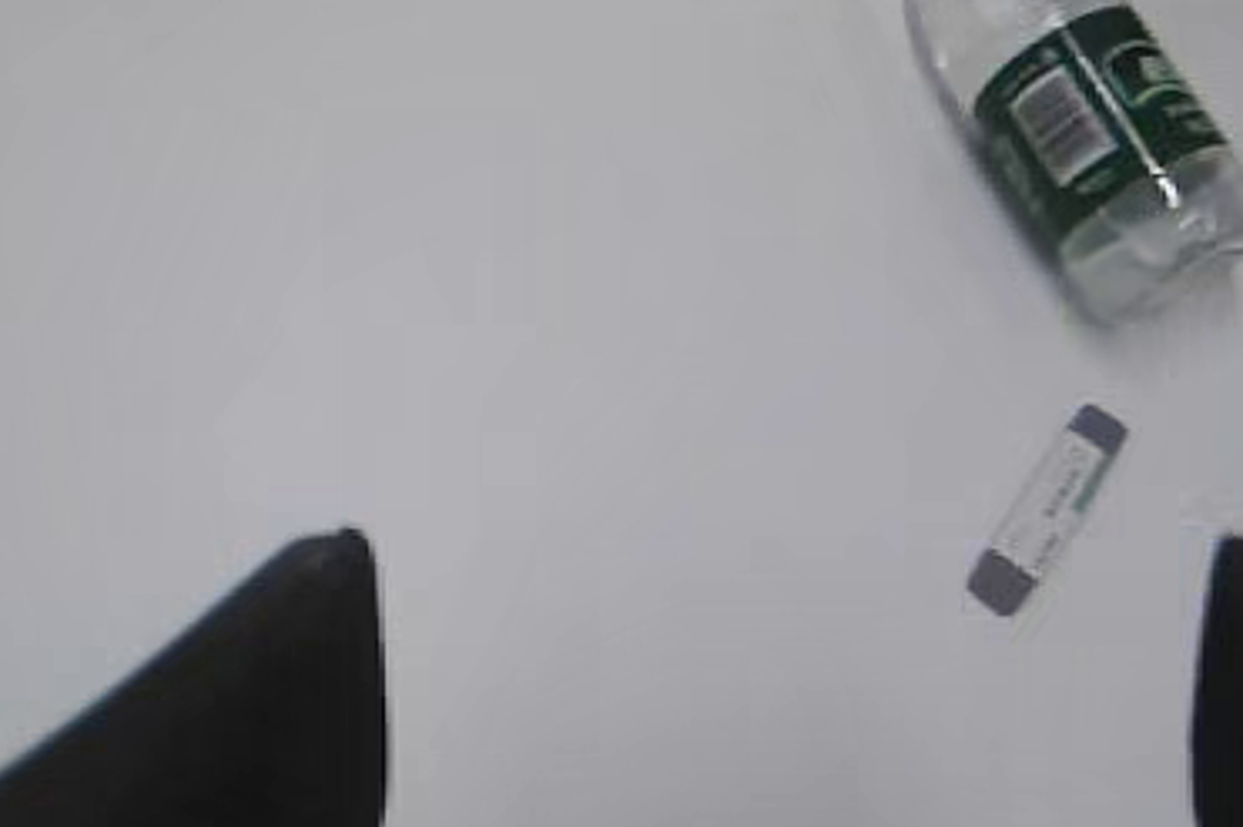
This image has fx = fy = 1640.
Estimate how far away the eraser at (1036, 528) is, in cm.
48.0
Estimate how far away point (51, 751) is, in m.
0.087
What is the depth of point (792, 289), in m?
0.495
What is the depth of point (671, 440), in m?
0.467
